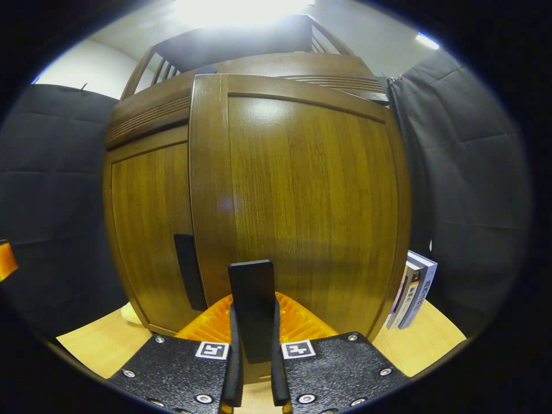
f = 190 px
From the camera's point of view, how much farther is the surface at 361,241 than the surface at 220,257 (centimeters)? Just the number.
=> 4.0
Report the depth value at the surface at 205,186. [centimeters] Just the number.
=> 13.6
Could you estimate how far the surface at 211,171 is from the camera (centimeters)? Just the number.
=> 13.7
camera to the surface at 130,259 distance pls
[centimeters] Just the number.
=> 27.5
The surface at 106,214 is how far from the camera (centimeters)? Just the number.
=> 26.5
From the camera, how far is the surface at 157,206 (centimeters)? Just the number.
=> 26.0
